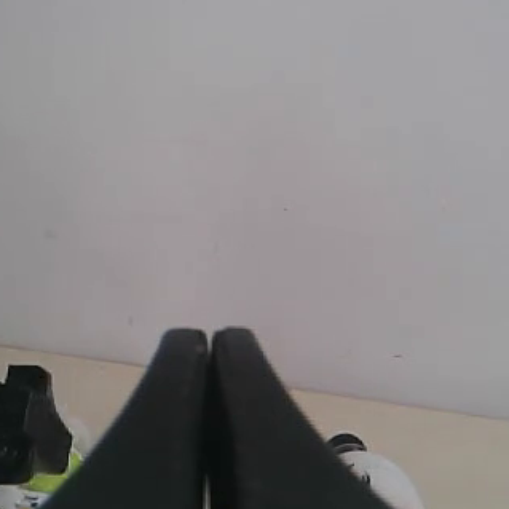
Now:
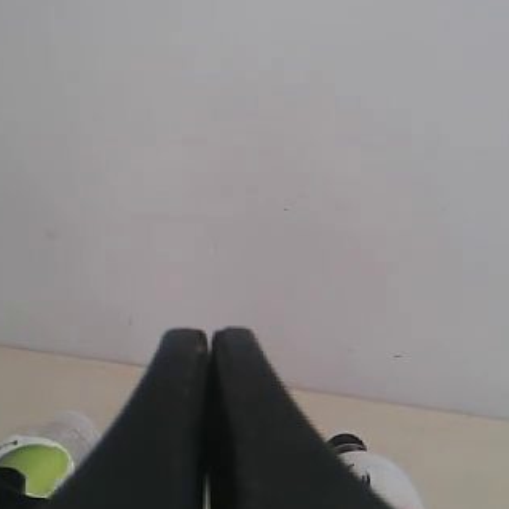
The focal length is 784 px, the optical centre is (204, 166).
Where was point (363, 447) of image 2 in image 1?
[363, 447]
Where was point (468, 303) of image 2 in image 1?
[468, 303]
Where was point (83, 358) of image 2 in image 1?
[83, 358]
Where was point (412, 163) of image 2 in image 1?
[412, 162]
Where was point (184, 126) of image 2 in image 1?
[184, 126]
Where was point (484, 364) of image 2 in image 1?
[484, 364]
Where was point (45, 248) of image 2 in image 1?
[44, 247]
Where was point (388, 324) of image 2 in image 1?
[388, 324]
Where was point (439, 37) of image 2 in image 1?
[440, 36]
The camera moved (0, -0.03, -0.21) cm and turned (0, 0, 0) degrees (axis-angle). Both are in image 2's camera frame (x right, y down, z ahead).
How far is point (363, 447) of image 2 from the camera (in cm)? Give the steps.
Same point in image 1: (363, 447)
Lens distortion: small
With the camera's turn undone = (363, 447) rotated by (0, 0, 0) degrees = (363, 447)
Disparity in x = 363 − 363 = 0 px, too small to triangulate
Estimated depth ≈ 53.8 cm
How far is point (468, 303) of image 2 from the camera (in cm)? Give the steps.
Same point in image 1: (468, 303)
Lens distortion: small
With the camera's turn undone = (468, 303) rotated by (0, 0, 0) degrees = (468, 303)
Disparity in x = 468 − 468 = 0 px, too small to triangulate
Estimated depth ≈ 63.0 cm
